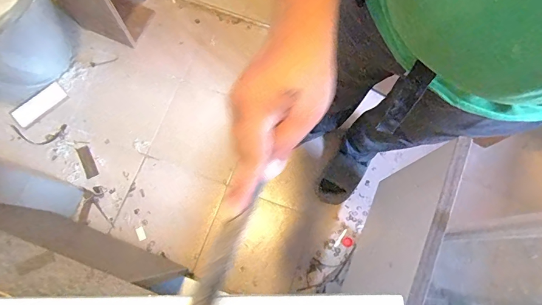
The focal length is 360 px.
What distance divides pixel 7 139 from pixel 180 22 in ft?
2.436

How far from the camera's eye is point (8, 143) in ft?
4.122

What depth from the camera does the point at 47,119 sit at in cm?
126.6

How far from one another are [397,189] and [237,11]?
0.892 meters

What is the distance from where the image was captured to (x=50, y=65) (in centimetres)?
132.5

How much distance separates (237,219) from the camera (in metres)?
1.165

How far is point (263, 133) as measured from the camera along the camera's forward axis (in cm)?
27.5

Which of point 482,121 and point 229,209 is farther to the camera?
point 482,121

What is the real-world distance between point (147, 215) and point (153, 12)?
769 millimetres

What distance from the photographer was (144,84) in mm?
1327

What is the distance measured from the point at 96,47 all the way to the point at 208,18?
1.413 ft

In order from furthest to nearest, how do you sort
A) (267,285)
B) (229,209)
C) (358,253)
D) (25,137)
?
(25,137), (267,285), (358,253), (229,209)

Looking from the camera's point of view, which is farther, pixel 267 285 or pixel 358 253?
pixel 267 285

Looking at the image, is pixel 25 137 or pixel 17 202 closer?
pixel 17 202

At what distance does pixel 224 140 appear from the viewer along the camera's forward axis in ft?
4.166

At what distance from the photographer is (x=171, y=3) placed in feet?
4.547

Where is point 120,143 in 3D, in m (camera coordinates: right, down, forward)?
(-0.527, -0.031, 1.263)

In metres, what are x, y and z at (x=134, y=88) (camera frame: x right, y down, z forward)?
(-0.499, -0.234, 1.323)

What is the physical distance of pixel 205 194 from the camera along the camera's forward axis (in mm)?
1211

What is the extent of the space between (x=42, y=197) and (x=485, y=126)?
3.622 ft

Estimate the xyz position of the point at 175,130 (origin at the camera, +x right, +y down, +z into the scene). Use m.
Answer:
(-0.337, -0.079, 1.282)

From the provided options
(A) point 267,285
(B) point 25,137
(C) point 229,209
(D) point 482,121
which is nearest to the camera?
(C) point 229,209

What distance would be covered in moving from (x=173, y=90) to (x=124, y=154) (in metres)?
0.286
